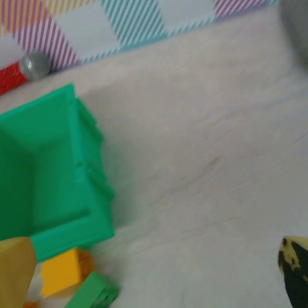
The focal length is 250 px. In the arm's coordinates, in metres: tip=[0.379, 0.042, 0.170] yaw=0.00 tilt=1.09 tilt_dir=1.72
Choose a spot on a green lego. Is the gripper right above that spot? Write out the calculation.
Green lego: pixel (94, 294)
Spot straight below the gripper: (205, 295)
Offset right in the picture: about -0.093 m
Offset up in the picture: about 0.000 m
Picture right, in the arm's axes = (cos(yaw), sin(yaw)) = (cos(0.00), sin(0.00)) = (1.000, 0.000)
Picture up, in the arm's axes = (-sin(yaw), cos(yaw)) = (0.000, 1.000)
Move = offset right * picture right + offset up * picture up = -0.093 * (1.000, 0.000) + 0.000 * (0.000, 1.000) = (-0.093, 0.000) m
New position = tip + move = (0.379, 0.042) + (-0.093, 0.000) = (0.286, 0.042) m
Length of the move = sqrt((-0.093)^2 + 0.000^2) = 0.093 m
Lined up (within 0.02 m)? 0.093 >= 0.02, so no
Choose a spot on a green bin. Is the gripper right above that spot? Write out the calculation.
Green bin: pixel (40, 174)
Spot straight below the gripper: (205, 295)
Offset right in the picture: about -0.205 m
Offset up in the picture: about 0.152 m
Picture right, in the arm's axes = (cos(yaw), sin(yaw)) = (cos(0.00), sin(0.00)) = (1.000, 0.000)
Picture up, in the arm's axes = (-sin(yaw), cos(yaw)) = (0.000, 1.000)
Move = offset right * picture right + offset up * picture up = -0.205 * (1.000, 0.000) + 0.152 * (0.000, 1.000) = (-0.205, 0.152) m
New position = tip + move = (0.379, 0.042) + (-0.205, 0.152) = (0.174, 0.194) m
Length of the move = sqrt((-0.205)^2 + 0.152^2) = 0.255 m
Lined up (within 0.02 m)? 0.255 >= 0.02, so no
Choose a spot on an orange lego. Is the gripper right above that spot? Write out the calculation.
Orange lego: pixel (60, 271)
Spot straight below the gripper: (205, 295)
Offset right in the picture: about -0.129 m
Offset up in the picture: about 0.020 m
Picture right, in the arm's axes = (cos(yaw), sin(yaw)) = (cos(0.00), sin(0.00)) = (1.000, 0.000)
Picture up, in the arm's axes = (-sin(yaw), cos(yaw)) = (0.000, 1.000)
Move = offset right * picture right + offset up * picture up = -0.129 * (1.000, 0.000) + 0.020 * (0.000, 1.000) = (-0.129, 0.020) m
New position = tip + move = (0.379, 0.042) + (-0.129, 0.020) = (0.250, 0.062) m
Length of the move = sqrt((-0.129)^2 + 0.020^2) = 0.131 m
Lined up (within 0.02 m)? 0.131 >= 0.02, so no
